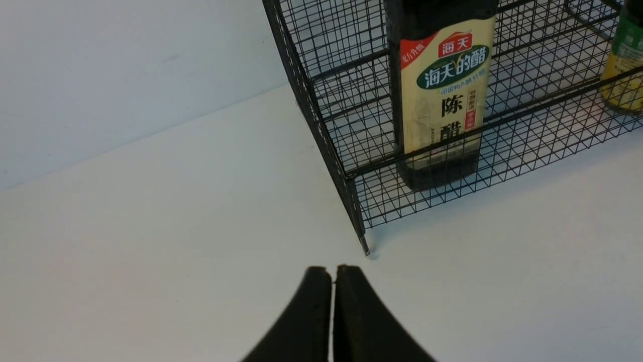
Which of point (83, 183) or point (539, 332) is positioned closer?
point (539, 332)

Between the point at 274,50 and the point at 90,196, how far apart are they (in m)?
0.272

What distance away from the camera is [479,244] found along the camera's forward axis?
0.397m

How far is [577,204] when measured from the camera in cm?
40.4

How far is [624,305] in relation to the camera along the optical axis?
34.3cm

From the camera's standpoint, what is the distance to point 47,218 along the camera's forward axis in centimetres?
51.1

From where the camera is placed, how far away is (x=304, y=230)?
17.27 inches

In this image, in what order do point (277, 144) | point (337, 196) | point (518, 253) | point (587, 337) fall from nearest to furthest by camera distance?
point (587, 337) < point (518, 253) < point (337, 196) < point (277, 144)

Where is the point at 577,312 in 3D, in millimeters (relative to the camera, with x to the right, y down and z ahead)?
(194, 96, 347)

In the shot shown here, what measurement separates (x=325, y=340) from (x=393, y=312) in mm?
303

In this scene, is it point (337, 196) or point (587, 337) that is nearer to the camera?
point (587, 337)

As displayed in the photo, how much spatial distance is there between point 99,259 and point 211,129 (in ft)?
0.637

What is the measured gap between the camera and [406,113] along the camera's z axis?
1.085ft

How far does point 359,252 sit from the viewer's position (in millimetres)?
412

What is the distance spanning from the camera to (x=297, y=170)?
1.606ft

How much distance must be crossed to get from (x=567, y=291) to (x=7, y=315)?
50.5 centimetres

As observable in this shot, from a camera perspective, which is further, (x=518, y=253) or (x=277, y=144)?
(x=277, y=144)

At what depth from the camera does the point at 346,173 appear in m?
0.345

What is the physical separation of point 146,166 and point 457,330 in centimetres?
38.5

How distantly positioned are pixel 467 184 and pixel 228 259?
0.237 metres

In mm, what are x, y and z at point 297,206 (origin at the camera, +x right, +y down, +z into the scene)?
(-26, 20, 459)

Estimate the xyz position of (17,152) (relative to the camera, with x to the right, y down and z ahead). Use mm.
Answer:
(-352, -40, 526)

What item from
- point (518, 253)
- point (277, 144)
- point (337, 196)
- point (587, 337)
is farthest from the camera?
point (277, 144)
